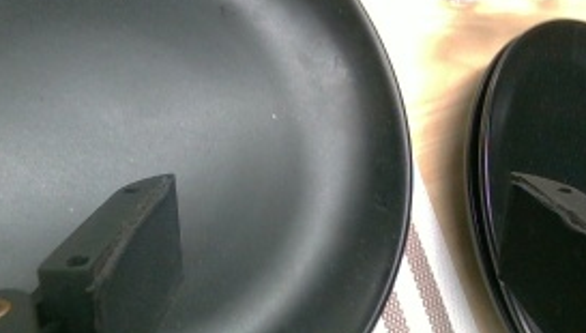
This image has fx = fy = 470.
Q1. What depth does the camera see the plate at pixel (56, 76) at, in millimeters? No need to be exact.
A1. 154 mm

Q2. Compared with the spot at pixel (378, 65), is the spot at pixel (460, 153) closer to the camera? (yes/no)
A2. No

Q3. Depth of the spot at pixel (91, 258) from the viewer, in millimeters? No need to be exact.
A3. 66 mm

Q4. Is the spot at pixel (404, 48) or is the spot at pixel (402, 125) the farther one from the camera?
A4. The spot at pixel (404, 48)

Q5. What's the distance between the plate at pixel (56, 76) and the spot at pixel (402, 125), in millimeters? No need to be exact.
A5. 126 mm

Q6. is the spot at pixel (290, 237) closer than 300 mm to the camera
(yes/no)
A6. Yes

Q7. Is the spot at pixel (402, 61) less than 330 mm out from the lens? (yes/no)
A7. Yes

